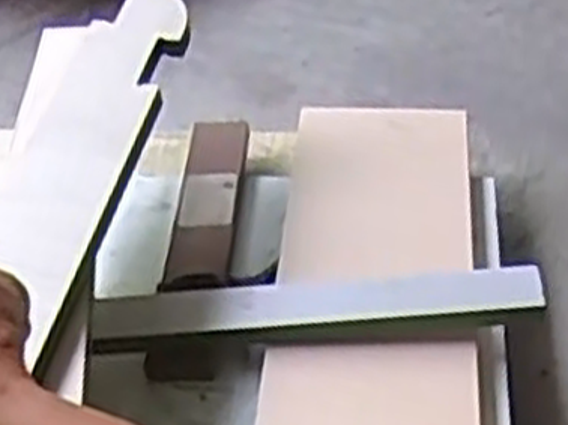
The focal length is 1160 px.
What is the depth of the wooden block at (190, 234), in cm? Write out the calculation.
Opposite edges: (215, 121), (179, 382)
Actual size ≈ 18.8 cm
Size in the image = √((215 - 179)² + (382 - 121)²) = 263 px
Depth = focal length × actual size / size in the image = 1160 × 18.8 / 263 = 82.9 cm
